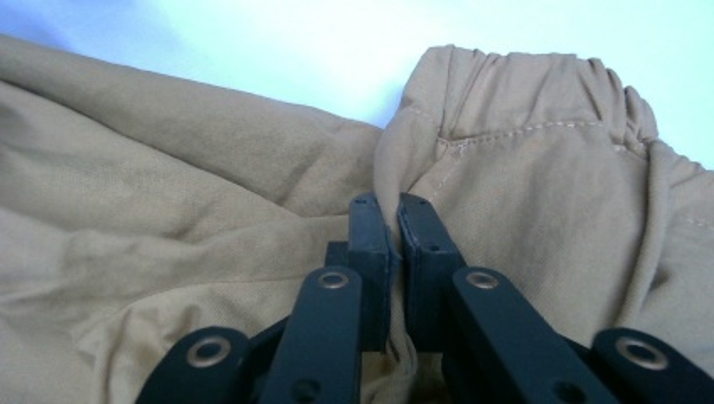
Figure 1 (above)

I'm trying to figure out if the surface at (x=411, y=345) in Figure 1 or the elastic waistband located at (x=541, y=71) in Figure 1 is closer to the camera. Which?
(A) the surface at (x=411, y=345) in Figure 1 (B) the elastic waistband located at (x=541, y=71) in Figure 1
A
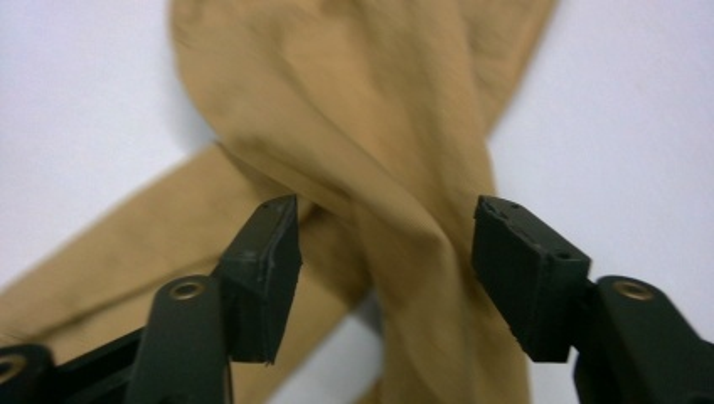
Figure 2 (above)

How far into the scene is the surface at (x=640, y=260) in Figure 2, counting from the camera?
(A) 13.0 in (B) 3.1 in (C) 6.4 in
C
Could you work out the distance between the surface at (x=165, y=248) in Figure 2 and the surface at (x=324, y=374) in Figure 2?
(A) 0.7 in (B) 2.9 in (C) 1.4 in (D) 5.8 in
B
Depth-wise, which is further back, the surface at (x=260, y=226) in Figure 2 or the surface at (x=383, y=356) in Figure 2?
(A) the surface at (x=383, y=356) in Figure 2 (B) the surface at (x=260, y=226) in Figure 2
A
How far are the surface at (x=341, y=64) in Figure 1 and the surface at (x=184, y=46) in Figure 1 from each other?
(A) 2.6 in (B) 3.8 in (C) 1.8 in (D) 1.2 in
A
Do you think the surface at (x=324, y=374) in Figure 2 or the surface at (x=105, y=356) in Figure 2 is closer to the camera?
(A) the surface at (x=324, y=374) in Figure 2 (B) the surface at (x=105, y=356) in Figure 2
B
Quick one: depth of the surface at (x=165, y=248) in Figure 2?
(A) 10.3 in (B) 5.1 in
B
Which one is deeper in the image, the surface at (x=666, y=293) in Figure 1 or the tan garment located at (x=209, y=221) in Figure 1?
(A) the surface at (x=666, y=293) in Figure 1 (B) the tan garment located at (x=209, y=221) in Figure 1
A
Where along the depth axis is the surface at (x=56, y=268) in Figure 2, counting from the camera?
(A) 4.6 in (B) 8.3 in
A
